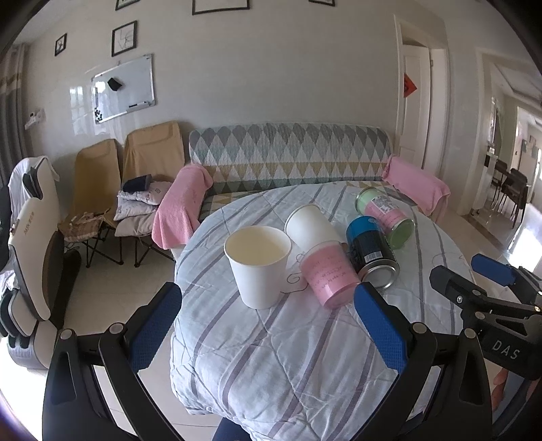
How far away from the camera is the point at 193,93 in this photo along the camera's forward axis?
1.214m

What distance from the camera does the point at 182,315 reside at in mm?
242

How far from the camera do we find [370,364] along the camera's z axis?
169 millimetres

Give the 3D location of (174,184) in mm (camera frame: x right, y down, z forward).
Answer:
(-485, -210, 1017)

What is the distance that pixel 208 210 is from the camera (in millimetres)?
1187

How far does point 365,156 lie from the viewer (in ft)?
4.724

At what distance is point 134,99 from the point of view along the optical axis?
1130 millimetres

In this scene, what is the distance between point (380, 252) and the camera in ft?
0.793

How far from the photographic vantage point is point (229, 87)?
1240 mm

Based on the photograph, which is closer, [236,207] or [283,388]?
[283,388]

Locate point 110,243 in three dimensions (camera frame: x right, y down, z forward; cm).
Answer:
(-139.7, 17.3, 148.6)

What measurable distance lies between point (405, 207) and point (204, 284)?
0.499 meters

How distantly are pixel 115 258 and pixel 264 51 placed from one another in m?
1.934

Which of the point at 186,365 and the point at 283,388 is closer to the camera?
the point at 283,388

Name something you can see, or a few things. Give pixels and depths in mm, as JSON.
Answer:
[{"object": "round table", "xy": [305, 356], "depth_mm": 189}, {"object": "pink cup", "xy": [328, 271], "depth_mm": 232}, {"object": "patterned sofa", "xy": [288, 159], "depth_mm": 1376}, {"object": "doorway", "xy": [416, 101], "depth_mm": 1823}, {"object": "blue-black can", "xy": [371, 253], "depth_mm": 247}, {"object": "white paper cup", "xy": [258, 266], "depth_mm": 198}]

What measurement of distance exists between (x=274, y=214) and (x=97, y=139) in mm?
1763

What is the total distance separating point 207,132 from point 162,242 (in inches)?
33.22

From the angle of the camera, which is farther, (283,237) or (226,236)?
(226,236)
